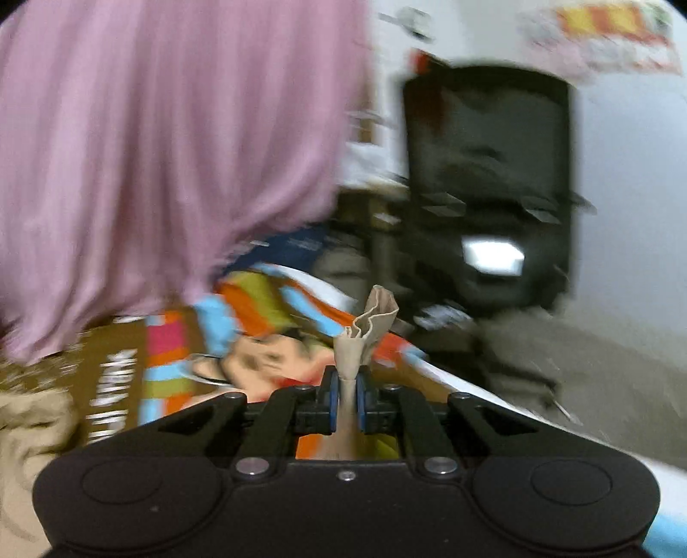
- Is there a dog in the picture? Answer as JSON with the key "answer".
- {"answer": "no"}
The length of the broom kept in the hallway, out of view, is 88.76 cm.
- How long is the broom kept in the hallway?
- 88.76 cm
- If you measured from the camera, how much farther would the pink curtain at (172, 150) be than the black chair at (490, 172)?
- Around 27.7 cm.
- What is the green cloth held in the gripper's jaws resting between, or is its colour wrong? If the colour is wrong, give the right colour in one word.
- Beige
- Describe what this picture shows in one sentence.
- A black gripper pinches a piece of beige cloth in a room with a hanging curtain, a colourful cartoon-print fabric and an office chair in the background.
